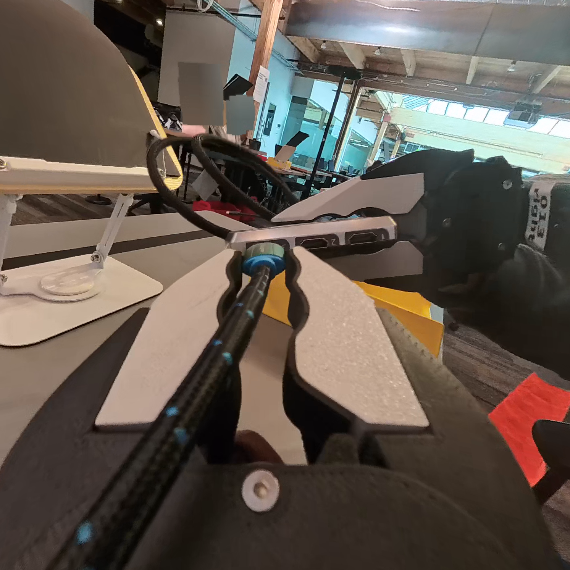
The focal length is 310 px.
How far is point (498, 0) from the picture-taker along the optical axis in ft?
9.638

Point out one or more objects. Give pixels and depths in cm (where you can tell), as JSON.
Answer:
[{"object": "silver switch", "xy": [312, 230], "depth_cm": 16.6}, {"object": "white stand", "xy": [47, 291], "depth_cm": 37.7}, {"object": "braided HDMI cable", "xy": [213, 359]}]

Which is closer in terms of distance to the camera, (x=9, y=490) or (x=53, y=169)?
(x=9, y=490)

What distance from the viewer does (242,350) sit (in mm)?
83

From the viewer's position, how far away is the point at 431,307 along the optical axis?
73.0 centimetres

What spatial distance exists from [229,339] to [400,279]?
171 mm

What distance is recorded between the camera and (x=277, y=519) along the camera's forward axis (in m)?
0.047

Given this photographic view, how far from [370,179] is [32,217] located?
2.914 metres

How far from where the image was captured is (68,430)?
0.059m

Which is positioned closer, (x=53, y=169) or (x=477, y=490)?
(x=477, y=490)

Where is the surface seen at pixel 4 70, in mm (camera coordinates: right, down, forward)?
(-286, -219, 288)

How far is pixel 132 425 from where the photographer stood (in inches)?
2.40

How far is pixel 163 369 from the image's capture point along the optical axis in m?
0.072

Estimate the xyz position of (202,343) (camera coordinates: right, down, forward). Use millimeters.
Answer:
(-22, 15, 80)

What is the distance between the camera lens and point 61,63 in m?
0.352

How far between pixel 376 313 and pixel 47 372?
0.330 metres

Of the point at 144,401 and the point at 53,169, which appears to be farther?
the point at 53,169

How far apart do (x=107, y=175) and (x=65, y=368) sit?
0.215m
